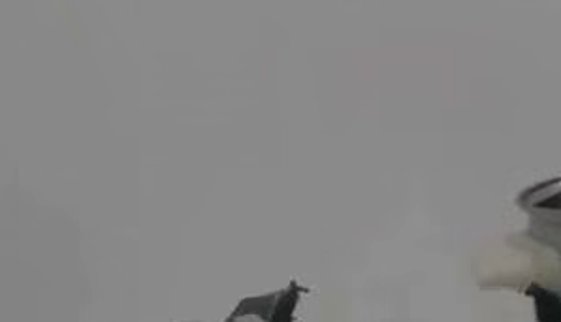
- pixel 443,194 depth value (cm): 57.8
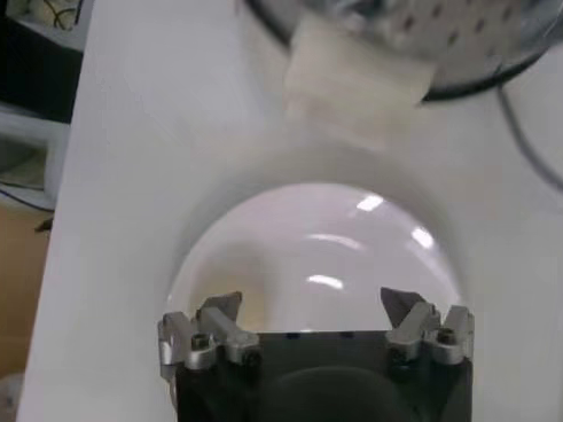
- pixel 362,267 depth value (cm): 40.7
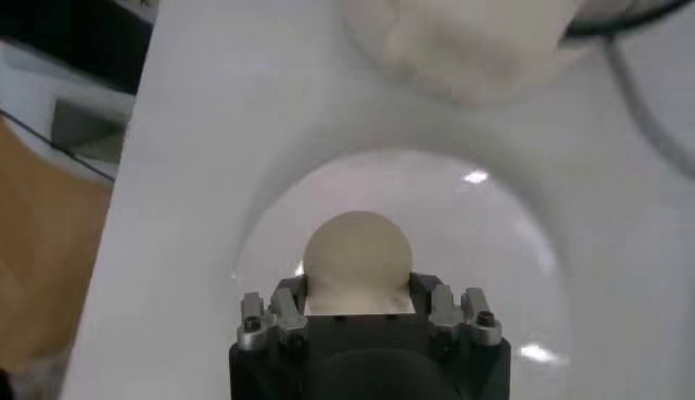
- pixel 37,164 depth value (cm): 106.1
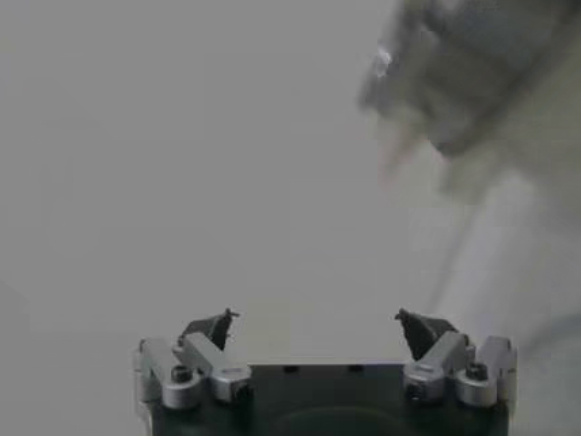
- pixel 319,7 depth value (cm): 55.7
